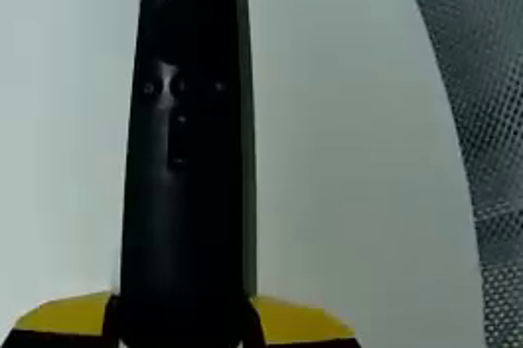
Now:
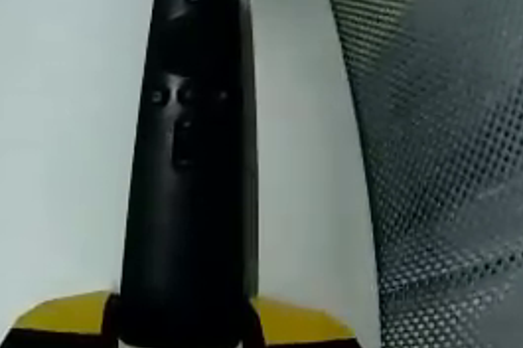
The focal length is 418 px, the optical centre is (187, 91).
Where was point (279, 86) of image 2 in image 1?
[340, 49]
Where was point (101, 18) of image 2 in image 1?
out of view
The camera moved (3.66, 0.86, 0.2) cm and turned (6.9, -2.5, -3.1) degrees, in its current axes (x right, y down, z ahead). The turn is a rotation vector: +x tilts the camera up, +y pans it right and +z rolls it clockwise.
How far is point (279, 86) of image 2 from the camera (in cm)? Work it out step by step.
In image 1: (340, 49)
Lens distortion: too large to triangulate
Depth by eye ≈ 16.8 cm
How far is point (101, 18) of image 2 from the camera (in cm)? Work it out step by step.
In image 1: out of view, so can't triangulate
Depth by eye ≈ 18.7 cm
